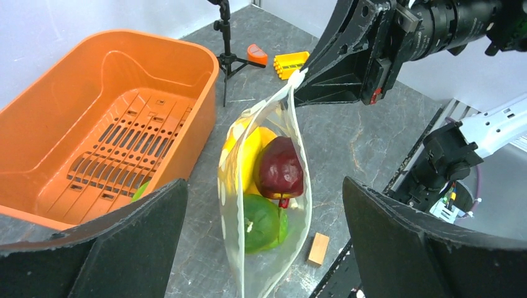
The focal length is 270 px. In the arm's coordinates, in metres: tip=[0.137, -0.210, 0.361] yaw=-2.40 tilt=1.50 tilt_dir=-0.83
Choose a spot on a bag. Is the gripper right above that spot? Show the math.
Bag: pixel (271, 110)
Spot straight below the gripper: (252, 286)
Gap right in the image ≈ 0.010 m
Gap up in the image ≈ 0.107 m
Image right, in the arm's axes = (cos(yaw), sin(yaw)) = (cos(-2.40), sin(-2.40)) = (-0.737, -0.675)
Image up, in the arm's axes = (-sin(yaw), cos(yaw)) = (0.675, -0.737)
Move = gap right · image right + gap up · image up = 0.010 · (-0.737, -0.675) + 0.107 · (0.675, -0.737) = (0.065, -0.086) m
New position = tip + move = (0.137, -0.210) + (0.065, -0.086) = (0.202, -0.296) m
Distance to move = √(0.065² + (-0.086)²) = 0.108 m
Lined up (within 0.02 m)? 0.108 ≥ 0.02, so no
